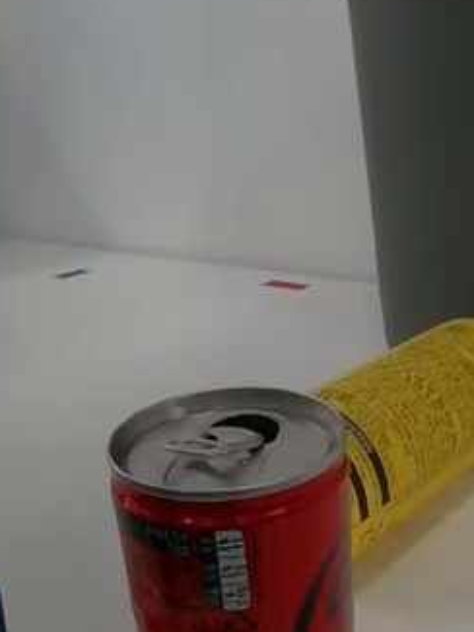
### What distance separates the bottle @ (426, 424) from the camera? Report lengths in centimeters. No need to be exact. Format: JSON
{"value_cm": 29}

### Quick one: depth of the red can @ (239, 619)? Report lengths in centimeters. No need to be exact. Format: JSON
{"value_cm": 15}

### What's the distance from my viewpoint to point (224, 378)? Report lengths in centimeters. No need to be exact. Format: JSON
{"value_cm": 49}

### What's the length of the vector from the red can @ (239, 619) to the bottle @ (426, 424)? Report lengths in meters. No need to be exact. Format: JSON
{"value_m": 0.16}

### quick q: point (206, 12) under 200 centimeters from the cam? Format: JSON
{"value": true}

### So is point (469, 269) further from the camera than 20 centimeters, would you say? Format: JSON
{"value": true}

